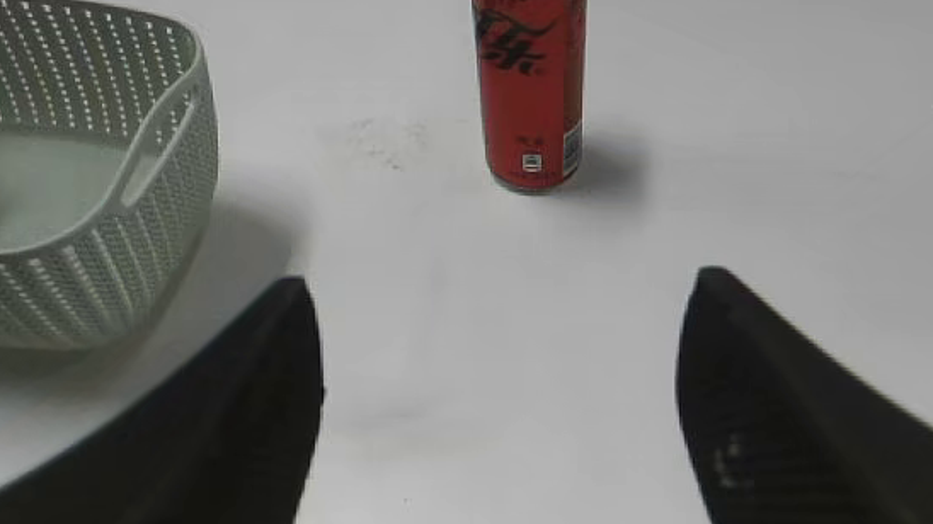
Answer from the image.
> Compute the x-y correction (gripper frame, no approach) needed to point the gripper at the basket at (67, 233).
left 15.2cm, then down 7.1cm
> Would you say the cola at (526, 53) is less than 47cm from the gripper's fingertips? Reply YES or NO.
YES
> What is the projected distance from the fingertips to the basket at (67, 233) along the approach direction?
16.6cm
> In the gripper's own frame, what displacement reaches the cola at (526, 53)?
right 1.5cm, then down 3.8cm, then forward 27.3cm
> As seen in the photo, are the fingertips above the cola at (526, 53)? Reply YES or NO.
NO
